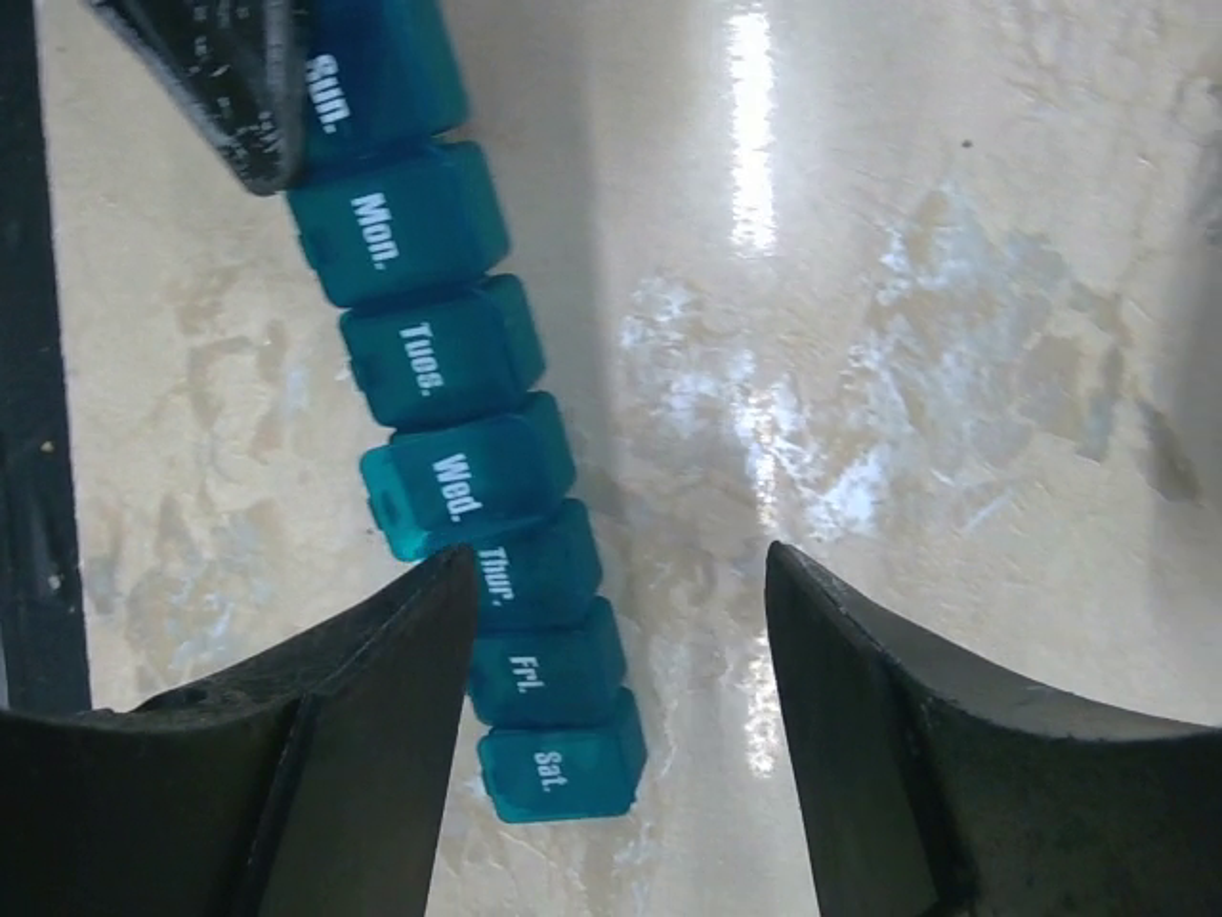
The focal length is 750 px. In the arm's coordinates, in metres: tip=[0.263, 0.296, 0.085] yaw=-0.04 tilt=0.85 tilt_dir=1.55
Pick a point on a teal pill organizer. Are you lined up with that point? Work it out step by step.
Teal pill organizer: at (455, 358)
Where the gripper would land if lowered straight down: (628, 522)
Error right in the picture ~ -0.037 m
Error up in the picture ~ 0.042 m
Picture right, in the arm's axes = (cos(yaw), sin(yaw)) = (cos(-0.04), sin(-0.04)) = (0.999, -0.040)
Picture up, in the arm's axes = (-sin(yaw), cos(yaw)) = (0.040, 0.999)
Move = error right * picture right + error up * picture up = -0.037 * (0.999, -0.040) + 0.042 * (0.040, 0.999) = (-0.035, 0.043) m
Goal = tip + move = (0.263, 0.296) + (-0.035, 0.043) = (0.228, 0.339) m
Length of the move = sqrt((-0.035)**2 + 0.043**2) = 0.055 m
Lined up (within 0.02 m)? 0.055 >= 0.02, so no
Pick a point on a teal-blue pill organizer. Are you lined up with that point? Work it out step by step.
Teal-blue pill organizer: at (545, 774)
Where the gripper would land if lowered straight down: (628, 522)
Error right in the picture ~ -0.021 m
Error up in the picture ~ -0.064 m
Picture right, in the arm's axes = (cos(yaw), sin(yaw)) = (cos(-0.04), sin(-0.04)) = (0.999, -0.040)
Picture up, in the arm's axes = (-sin(yaw), cos(yaw)) = (0.040, 0.999)
Move = error right * picture right + error up * picture up = -0.021 * (0.999, -0.040) + (-0.064) * (0.040, 0.999) = (-0.024, -0.063) m
Goal = tip + move = (0.263, 0.296) + (-0.024, -0.063) = (0.239, 0.233) m
Length of the move = sqrt((-0.024)**2 + (-0.063)**2) = 0.067 m
Lined up (within 0.02 m)? 0.067 >= 0.02, so no
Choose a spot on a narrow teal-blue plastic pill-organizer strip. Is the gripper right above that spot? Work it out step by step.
Narrow teal-blue plastic pill-organizer strip: at (396, 211)
Where the gripper would land if lowered straight down: (628, 522)
Error right in the picture ~ -0.046 m
Error up in the picture ~ 0.071 m
Picture right, in the arm's axes = (cos(yaw), sin(yaw)) = (cos(-0.04), sin(-0.04)) = (0.999, -0.040)
Picture up, in the arm's axes = (-sin(yaw), cos(yaw)) = (0.040, 0.999)
Move = error right * picture right + error up * picture up = -0.046 * (0.999, -0.040) + 0.071 * (0.040, 0.999) = (-0.043, 0.073) m
Goal = tip + move = (0.263, 0.296) + (-0.043, 0.073) = (0.220, 0.369) m
Length of the move = sqrt((-0.043)**2 + 0.073**2) = 0.085 m
Lined up (within 0.02 m)? 0.085 >= 0.02, so no
